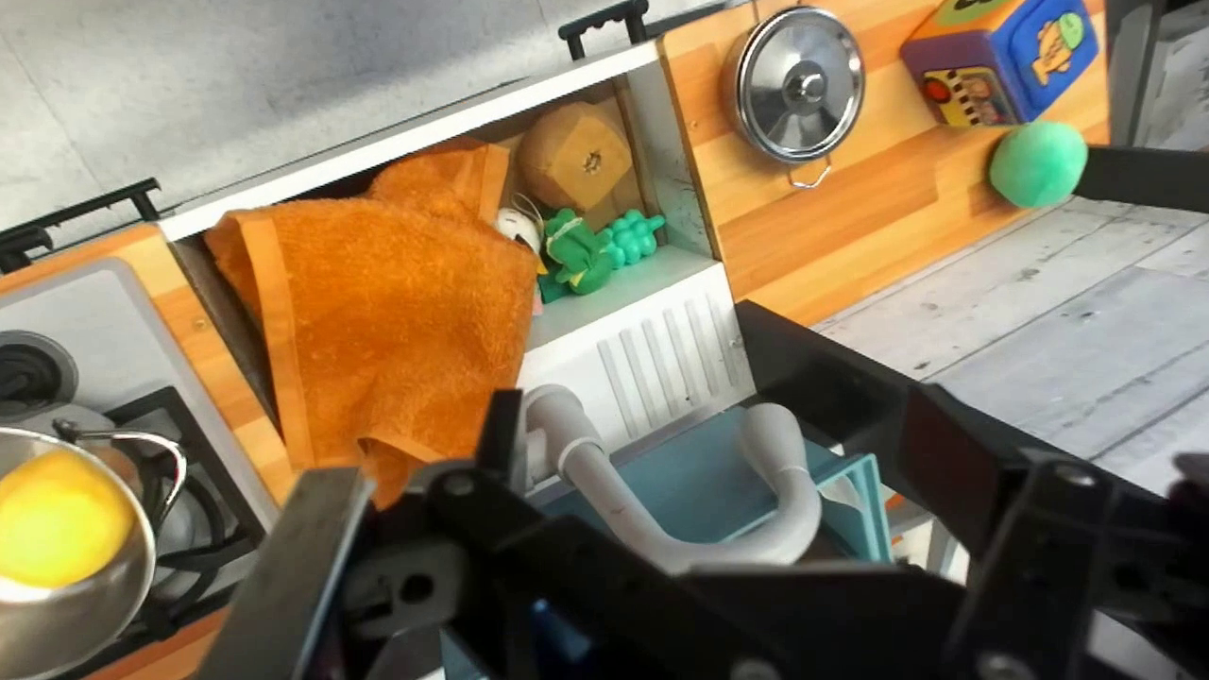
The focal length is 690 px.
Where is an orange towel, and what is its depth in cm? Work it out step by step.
Position in the image: (383, 284)
Edge pixels: (273, 371), (532, 270)
Apparent span = √((532 − 273)² + (371 − 270)²) = 278 px
True span ≈ 16.3 cm
Distance = focal length × true span / apparent span = 690 × 16.3 / 278 = 40.5 cm
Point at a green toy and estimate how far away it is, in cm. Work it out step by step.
Position in the image: (631, 229)
Edge pixels: (624, 214), (645, 256)
Apparent span = √((645 − 624)² + (256 − 214)²) = 47 px
True span ≈ 3.6 cm
Distance = focal length × true span / apparent span = 690 × 3.6 / 47 = 52.9 cm
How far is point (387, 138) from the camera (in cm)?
42.6
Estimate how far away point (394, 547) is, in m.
0.104
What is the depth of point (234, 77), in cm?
86.5
